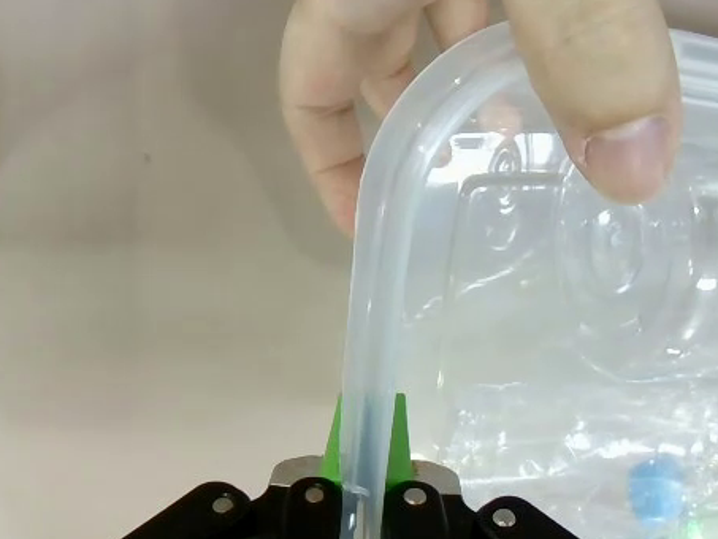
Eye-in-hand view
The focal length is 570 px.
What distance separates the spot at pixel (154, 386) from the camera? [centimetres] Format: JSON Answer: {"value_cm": 29.5}
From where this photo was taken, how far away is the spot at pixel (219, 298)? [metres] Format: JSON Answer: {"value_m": 0.277}
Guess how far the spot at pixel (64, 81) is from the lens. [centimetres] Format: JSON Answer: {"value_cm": 21.6}
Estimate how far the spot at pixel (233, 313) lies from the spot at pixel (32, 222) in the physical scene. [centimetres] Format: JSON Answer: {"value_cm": 11.0}
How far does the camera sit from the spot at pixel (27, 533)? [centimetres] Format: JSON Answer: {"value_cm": 34.3}
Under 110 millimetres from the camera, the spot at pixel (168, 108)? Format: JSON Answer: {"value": false}
